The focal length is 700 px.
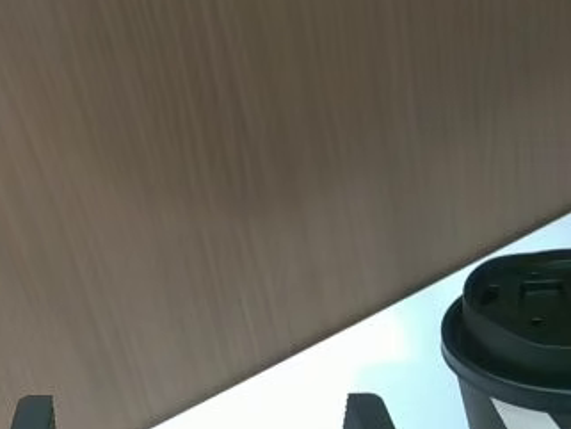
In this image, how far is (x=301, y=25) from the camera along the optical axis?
0.415 m

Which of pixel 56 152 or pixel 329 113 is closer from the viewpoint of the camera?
pixel 56 152

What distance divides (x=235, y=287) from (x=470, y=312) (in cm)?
18.9

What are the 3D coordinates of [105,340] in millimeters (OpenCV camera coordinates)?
(-103, 73, 391)

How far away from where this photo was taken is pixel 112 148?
0.368 metres

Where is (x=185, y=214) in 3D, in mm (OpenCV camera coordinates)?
(-58, 0, 401)

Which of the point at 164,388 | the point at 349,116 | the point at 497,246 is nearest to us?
the point at 164,388

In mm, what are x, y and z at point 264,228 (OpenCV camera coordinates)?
(-14, 9, 434)

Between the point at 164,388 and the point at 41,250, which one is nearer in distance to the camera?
the point at 41,250

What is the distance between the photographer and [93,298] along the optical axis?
14.98 inches

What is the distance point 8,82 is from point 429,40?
26.7 centimetres

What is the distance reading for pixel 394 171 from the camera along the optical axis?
0.480 meters

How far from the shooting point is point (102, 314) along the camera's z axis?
38.6 cm

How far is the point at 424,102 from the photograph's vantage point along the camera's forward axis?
0.480 meters

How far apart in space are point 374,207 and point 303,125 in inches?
3.26

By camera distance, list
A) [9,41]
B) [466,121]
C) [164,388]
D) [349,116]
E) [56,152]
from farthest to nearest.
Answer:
[466,121], [349,116], [164,388], [56,152], [9,41]

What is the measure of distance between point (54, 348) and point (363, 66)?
0.819 ft

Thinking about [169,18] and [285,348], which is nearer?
[169,18]

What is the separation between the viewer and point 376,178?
1.553ft

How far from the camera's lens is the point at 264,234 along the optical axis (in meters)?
0.435

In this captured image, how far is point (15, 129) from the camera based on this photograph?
0.337 meters

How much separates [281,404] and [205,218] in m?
0.122

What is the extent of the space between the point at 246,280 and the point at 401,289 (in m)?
0.129
